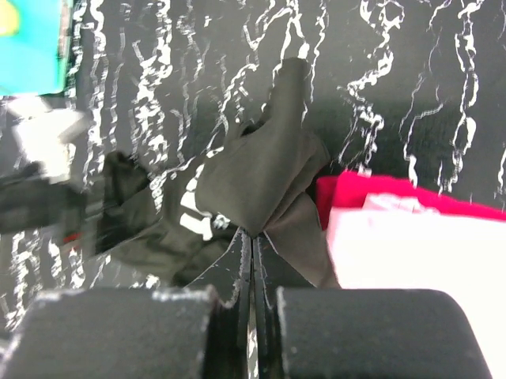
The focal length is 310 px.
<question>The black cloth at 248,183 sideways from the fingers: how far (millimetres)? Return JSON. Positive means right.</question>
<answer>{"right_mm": -2}</answer>
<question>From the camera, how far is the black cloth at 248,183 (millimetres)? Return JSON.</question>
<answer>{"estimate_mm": 156}</answer>
